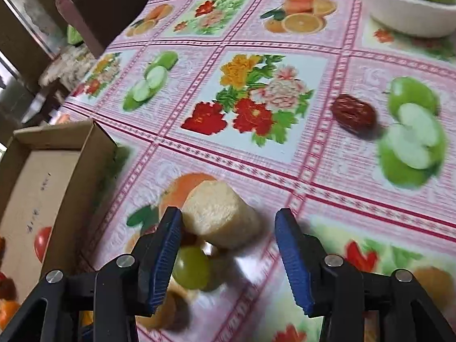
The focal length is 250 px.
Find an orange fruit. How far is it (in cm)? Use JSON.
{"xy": [299, 23], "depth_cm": 22.1}
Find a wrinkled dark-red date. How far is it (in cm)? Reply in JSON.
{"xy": [353, 113], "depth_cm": 13.2}
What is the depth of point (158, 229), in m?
0.096
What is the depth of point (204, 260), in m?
0.122
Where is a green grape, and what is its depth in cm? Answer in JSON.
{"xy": [191, 271], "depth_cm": 11.8}
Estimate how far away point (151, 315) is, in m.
0.062
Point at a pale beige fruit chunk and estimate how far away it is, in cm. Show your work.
Position in the image: (216, 215)
Edge pixels: (200, 236), (239, 197)
Apparent size = √((239 − 200)² + (236 − 197)²) = 55 px
Real size ≈ 2.6 cm
Distance from the camera = focal length × real size ÷ apparent size = 250 × 2.6 ÷ 55 = 11.8 cm
